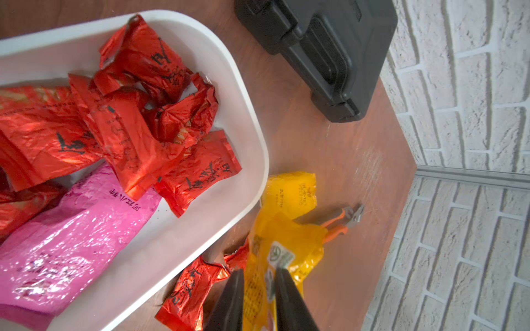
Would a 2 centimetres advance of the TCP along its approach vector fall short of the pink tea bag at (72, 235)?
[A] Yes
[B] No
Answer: A
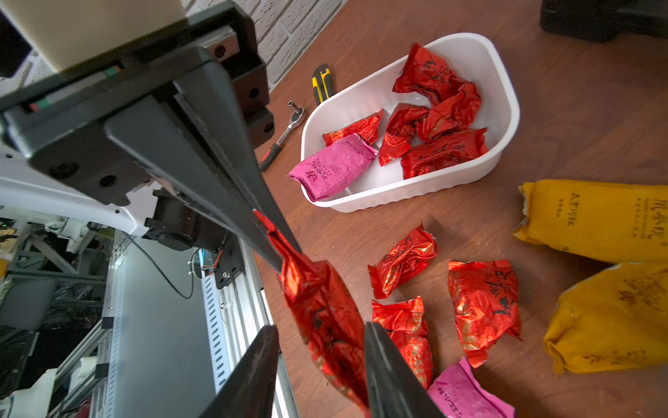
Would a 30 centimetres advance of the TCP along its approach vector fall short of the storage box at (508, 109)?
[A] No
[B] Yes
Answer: A
